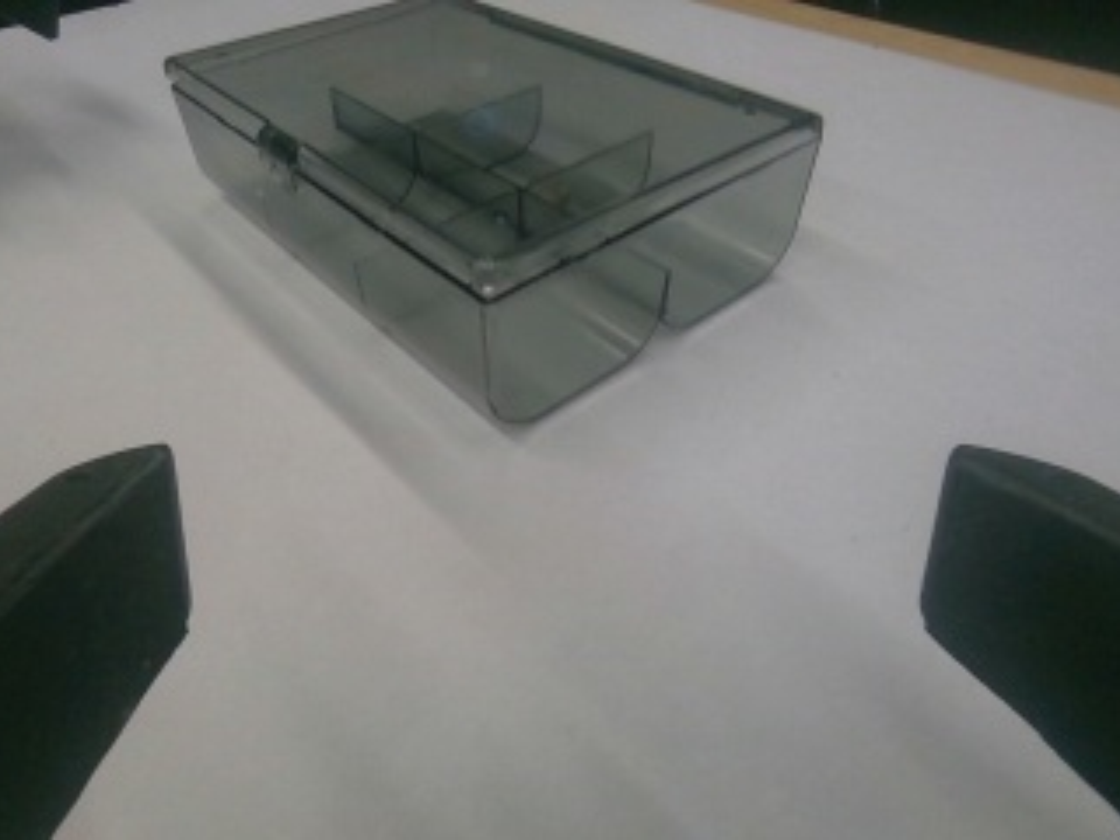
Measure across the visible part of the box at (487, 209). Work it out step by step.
True span: about 19.8 cm
Edge pixels: (179, 106), (740, 294)
Span in pixels = sqrt((740 - 179)^2 + (294 - 106)^2) = 592 px
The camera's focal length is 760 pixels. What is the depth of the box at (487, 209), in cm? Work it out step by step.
Depth = focal length * true span / span in pixels = 760 * 19.8 / 592 = 25.4 cm
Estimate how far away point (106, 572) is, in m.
0.071
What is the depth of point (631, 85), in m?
0.258
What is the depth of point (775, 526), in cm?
17.2
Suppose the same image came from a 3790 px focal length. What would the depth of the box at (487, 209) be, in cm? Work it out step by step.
Depth = focal length * true span / span in pixels = 3790 * 19.8 / 592 = 126.8 cm
